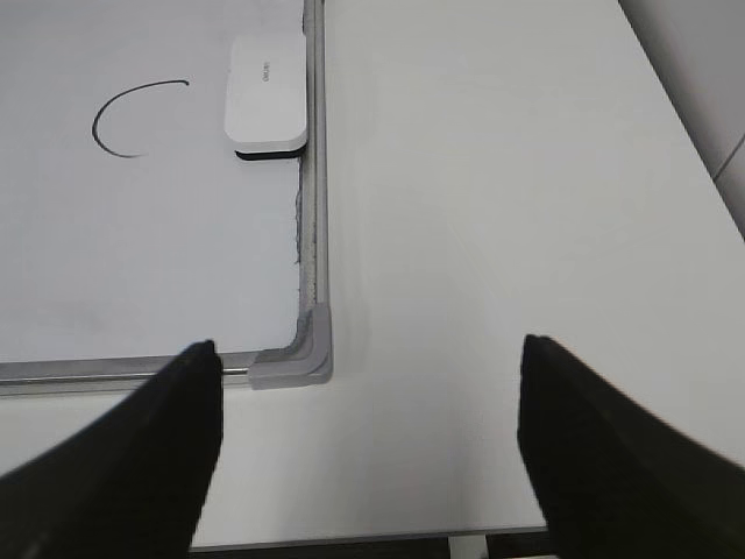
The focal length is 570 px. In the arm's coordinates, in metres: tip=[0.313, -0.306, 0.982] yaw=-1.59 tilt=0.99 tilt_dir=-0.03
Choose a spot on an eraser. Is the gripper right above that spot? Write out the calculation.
Eraser: at (268, 106)
Spot straight below the gripper: (352, 521)
Error right in the image ≈ -0.066 m
Error up in the image ≈ 0.286 m
Image right, in the arm's axes = (cos(yaw), sin(yaw)) = (cos(-1.59), sin(-1.59)) = (-0.019, -1.000)
Image up, in the arm's axes = (-sin(yaw), cos(yaw)) = (1.000, -0.019)
Move = error right * image right + error up * image up = -0.066 * (-0.019, -1.000) + 0.286 * (1.000, -0.019) = (0.287, 0.061) m
Target = tip + move = (0.313, -0.306) + (0.287, 0.061) = (0.600, -0.245) m
Distance to move = sqrt(0.287^2 + 0.061^2) = 0.293 m
Lined up (within 0.02 m)? 0.293 >= 0.02, so no
